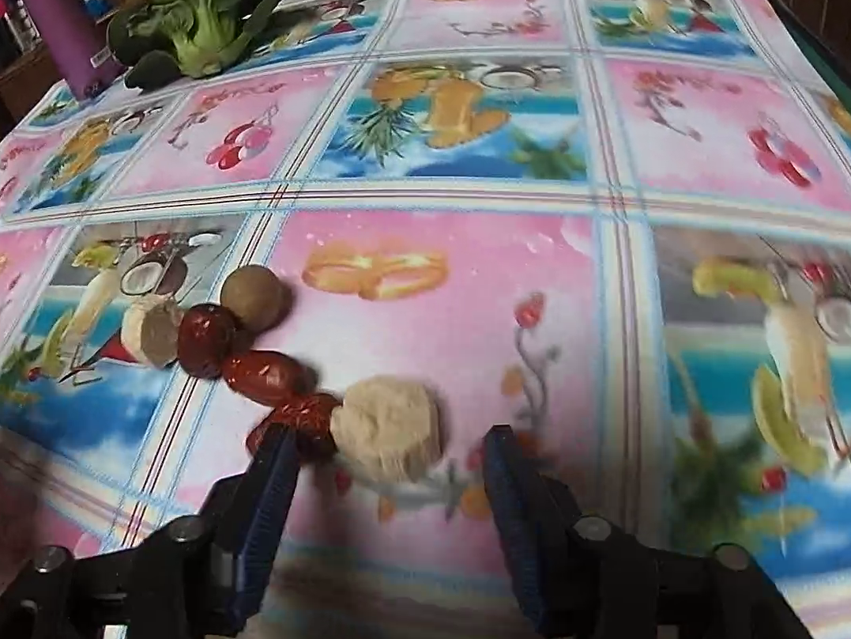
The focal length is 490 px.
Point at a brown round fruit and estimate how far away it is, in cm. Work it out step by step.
Location: (256, 297)
Opposite edges: (233, 271), (281, 322)
Size in the image = √((281 − 233)² + (322 − 271)²) = 70 px
Real size ≈ 2.3 cm
Depth = focal length × real size ÷ size in the image = 490 × 2.3 ÷ 70 = 16.1 cm
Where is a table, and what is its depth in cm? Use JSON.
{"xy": [673, 155], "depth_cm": 17.7}
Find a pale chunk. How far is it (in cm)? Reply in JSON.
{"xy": [393, 432], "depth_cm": 12.0}
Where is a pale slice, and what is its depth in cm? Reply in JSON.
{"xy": [153, 333], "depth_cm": 15.1}
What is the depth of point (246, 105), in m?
0.277
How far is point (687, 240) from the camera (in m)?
0.149
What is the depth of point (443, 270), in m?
0.162
